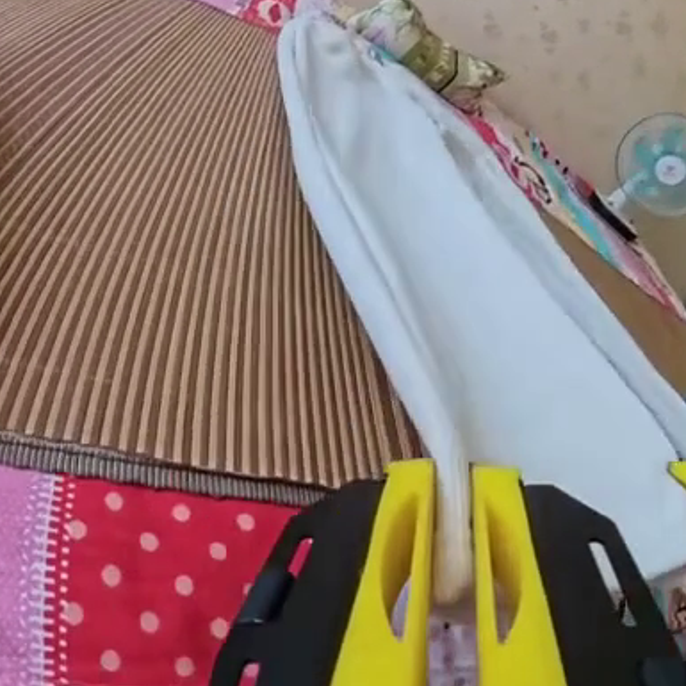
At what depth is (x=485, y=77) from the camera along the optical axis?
1502 millimetres

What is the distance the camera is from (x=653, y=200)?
66.56 inches

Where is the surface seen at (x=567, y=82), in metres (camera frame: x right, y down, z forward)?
(0.770, -1.030, 1.694)

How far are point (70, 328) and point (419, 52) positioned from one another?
57.11 inches

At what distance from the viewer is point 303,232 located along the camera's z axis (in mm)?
471

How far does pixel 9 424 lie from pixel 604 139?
219.9 centimetres

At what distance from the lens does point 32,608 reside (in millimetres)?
169

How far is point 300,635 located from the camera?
0.239 feet

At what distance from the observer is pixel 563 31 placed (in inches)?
61.46

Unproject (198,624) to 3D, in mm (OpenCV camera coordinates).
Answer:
(-70, 118, 197)

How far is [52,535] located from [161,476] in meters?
0.06

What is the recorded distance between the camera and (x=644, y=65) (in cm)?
160.9

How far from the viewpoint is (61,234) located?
325 millimetres

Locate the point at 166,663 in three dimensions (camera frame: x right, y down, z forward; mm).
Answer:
(-81, 126, 178)

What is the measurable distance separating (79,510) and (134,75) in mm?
507

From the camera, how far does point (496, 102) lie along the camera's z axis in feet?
5.80
